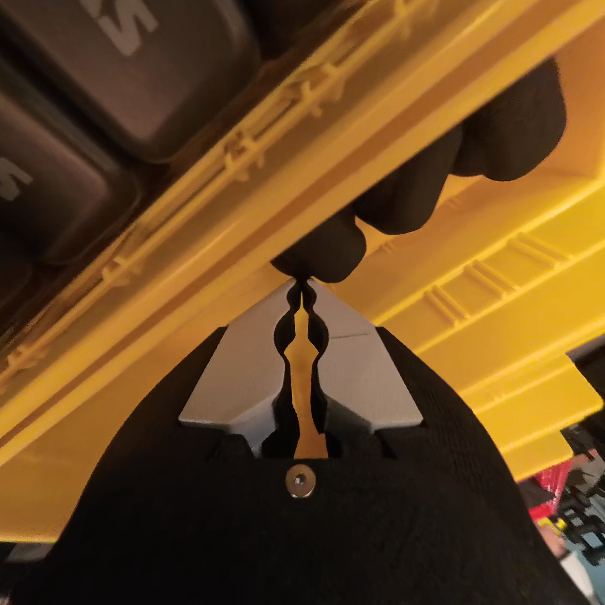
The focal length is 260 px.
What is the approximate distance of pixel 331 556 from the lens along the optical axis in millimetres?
41

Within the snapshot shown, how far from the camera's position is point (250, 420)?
6.6 centimetres

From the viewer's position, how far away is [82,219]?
75mm

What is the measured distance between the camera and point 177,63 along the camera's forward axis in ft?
0.20

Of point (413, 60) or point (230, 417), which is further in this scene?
point (230, 417)

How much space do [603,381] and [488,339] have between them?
34.9 cm

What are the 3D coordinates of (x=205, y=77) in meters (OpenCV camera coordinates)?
(-0.024, -0.055, 0.063)

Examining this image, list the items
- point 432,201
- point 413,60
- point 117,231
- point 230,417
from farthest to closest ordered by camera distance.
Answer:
point 432,201 > point 117,231 > point 230,417 > point 413,60

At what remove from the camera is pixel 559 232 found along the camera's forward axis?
0.11m

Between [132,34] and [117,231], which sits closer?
[132,34]

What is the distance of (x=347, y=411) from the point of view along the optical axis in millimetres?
67

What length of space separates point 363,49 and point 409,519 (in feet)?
0.29

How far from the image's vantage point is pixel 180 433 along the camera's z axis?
0.06 meters

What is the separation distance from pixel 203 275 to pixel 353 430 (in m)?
0.06

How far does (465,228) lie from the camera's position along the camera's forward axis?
0.14 metres

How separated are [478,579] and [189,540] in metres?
0.05

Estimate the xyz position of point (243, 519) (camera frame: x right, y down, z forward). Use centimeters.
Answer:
(-1.0, 3.8, 4.5)

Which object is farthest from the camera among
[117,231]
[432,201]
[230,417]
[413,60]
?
[432,201]

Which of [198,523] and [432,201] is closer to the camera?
[198,523]

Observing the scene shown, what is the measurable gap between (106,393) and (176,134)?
0.495ft

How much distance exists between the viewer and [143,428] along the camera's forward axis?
0.06 metres

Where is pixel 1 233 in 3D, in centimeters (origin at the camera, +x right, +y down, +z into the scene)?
(-8.2, -1.9, 7.0)

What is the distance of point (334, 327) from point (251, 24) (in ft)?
0.28
